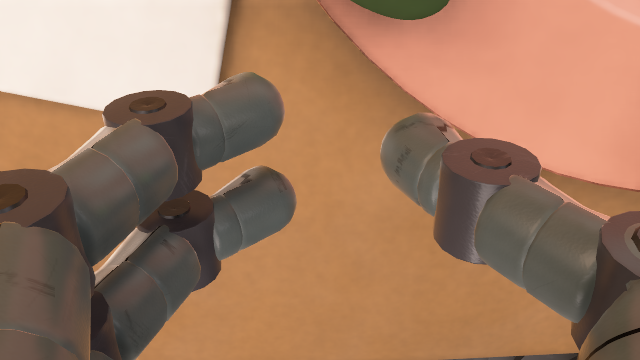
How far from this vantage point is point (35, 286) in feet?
0.203

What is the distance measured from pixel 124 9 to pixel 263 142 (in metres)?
0.114

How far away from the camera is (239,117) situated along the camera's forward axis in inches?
4.28

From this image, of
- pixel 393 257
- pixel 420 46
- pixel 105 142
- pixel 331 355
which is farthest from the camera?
pixel 331 355

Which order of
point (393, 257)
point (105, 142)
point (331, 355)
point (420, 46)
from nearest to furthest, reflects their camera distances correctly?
point (105, 142) → point (420, 46) → point (393, 257) → point (331, 355)

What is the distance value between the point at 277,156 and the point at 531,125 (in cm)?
10.5

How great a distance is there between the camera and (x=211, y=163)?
0.358ft

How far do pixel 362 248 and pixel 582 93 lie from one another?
0.119 meters

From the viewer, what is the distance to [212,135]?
0.345ft

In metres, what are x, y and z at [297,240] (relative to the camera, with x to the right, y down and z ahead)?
(-0.011, 0.029, 0.265)

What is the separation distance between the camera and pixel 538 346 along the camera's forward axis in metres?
0.313

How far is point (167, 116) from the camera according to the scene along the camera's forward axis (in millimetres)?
98

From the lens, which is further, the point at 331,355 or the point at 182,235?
the point at 331,355

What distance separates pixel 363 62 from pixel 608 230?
0.150 meters

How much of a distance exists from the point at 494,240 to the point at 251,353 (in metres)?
0.233

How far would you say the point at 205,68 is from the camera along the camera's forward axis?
21.2 cm

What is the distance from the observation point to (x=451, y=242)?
10.8cm

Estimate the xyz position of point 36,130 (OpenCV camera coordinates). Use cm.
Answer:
(-11.7, -2.0, 22.9)

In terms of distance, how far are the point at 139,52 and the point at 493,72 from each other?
0.433 feet

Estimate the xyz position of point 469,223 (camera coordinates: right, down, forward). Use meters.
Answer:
(0.028, 0.008, 0.103)

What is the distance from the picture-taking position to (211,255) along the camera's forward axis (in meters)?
0.116

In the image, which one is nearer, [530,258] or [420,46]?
[530,258]

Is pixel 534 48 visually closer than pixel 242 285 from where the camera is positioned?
Yes
